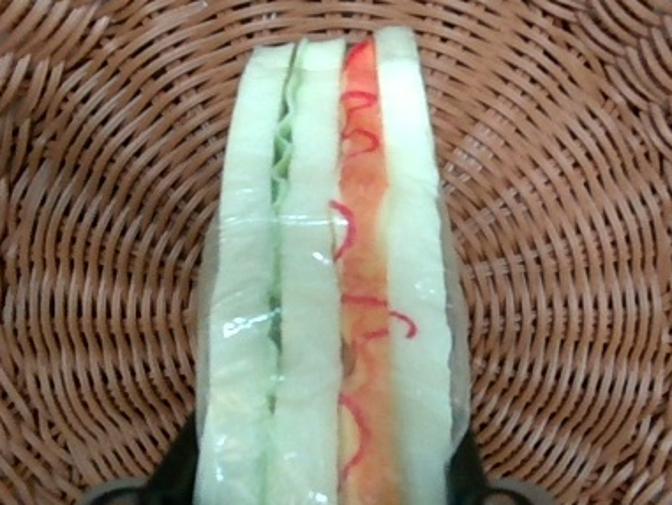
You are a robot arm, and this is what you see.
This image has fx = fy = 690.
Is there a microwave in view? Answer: Nope
Where in the image can you see the sandwich? Don't guess: give none if it isn't shown. Answer: (330, 357)
